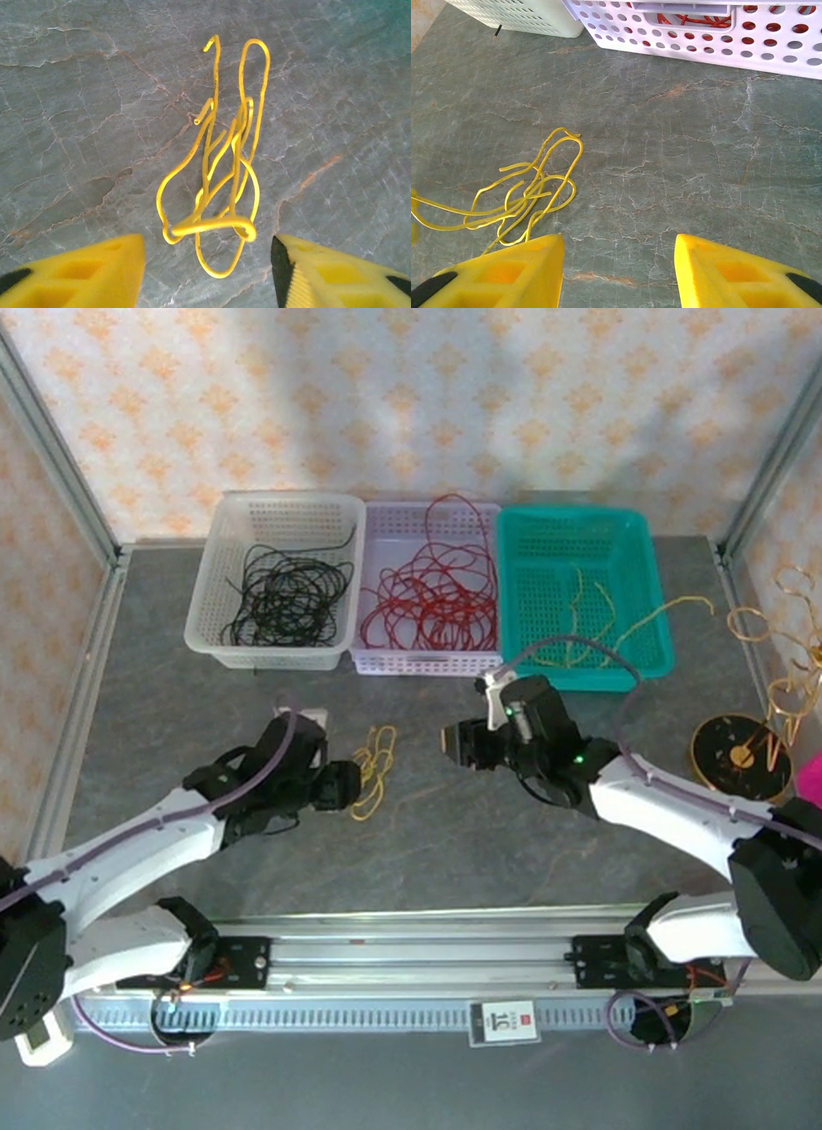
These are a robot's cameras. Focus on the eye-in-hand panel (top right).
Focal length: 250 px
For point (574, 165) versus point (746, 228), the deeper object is point (574, 165).
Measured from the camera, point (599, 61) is 285 mm away.
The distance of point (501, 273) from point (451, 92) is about 402 mm.
